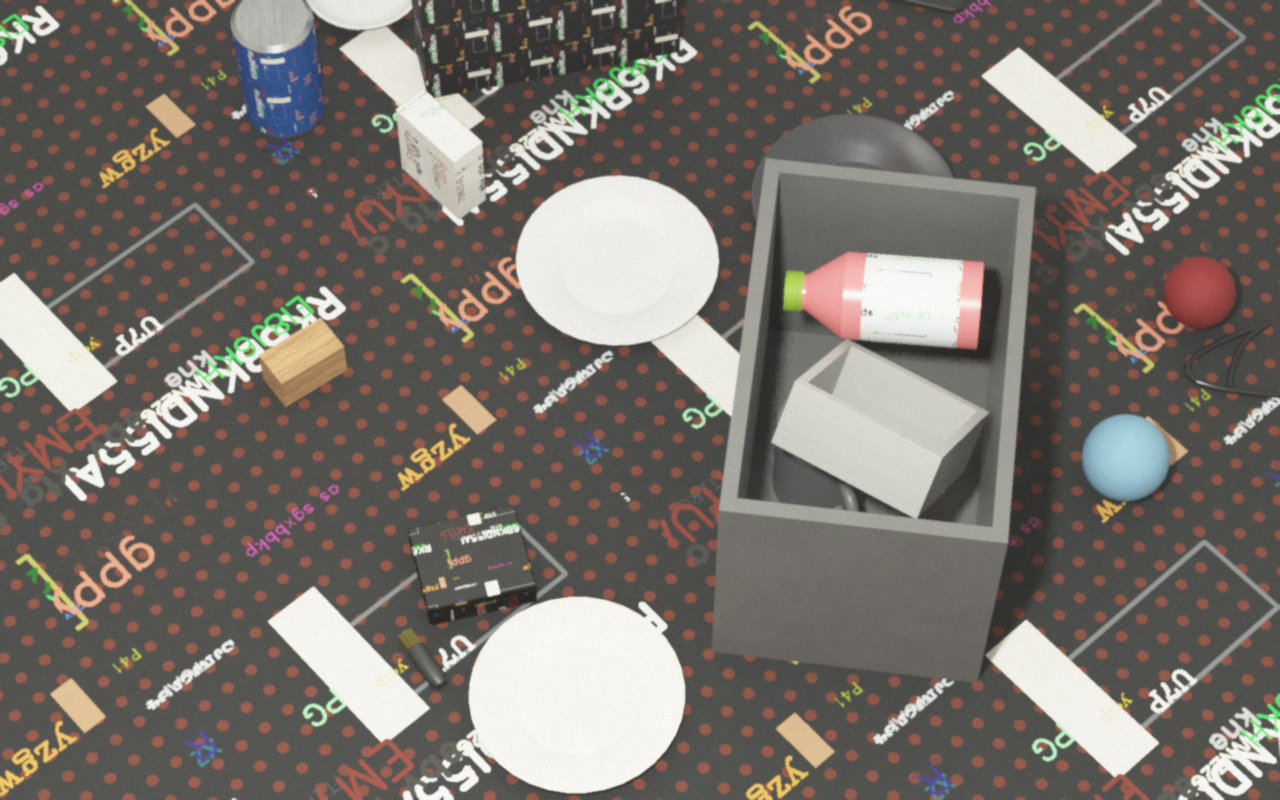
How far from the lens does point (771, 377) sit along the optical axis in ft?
8.155

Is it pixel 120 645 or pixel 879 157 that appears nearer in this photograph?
pixel 120 645

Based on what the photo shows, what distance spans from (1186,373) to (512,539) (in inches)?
21.80

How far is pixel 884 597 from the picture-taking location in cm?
225.5

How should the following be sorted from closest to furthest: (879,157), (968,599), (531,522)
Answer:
1. (968,599)
2. (531,522)
3. (879,157)

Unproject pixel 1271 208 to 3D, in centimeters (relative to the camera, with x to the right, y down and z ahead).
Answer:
(51.7, -15.7, 257.4)

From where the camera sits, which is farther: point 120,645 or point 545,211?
point 545,211

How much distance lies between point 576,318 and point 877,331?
1.004ft

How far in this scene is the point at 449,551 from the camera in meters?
2.376

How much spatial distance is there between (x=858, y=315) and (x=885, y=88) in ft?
1.320

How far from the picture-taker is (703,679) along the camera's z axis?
2353mm

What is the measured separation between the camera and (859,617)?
2.287 m

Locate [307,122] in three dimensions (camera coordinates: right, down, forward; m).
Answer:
(-0.275, -0.229, 2.598)

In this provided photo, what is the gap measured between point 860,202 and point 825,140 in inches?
10.15

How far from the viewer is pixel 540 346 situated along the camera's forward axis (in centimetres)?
250.3

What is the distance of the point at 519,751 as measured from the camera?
2.310 metres

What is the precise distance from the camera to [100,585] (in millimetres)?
2392

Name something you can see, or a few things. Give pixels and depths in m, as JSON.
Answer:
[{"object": "ball", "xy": [1125, 457], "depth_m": 2.381}, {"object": "bottle", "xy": [892, 299], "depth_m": 2.283}]
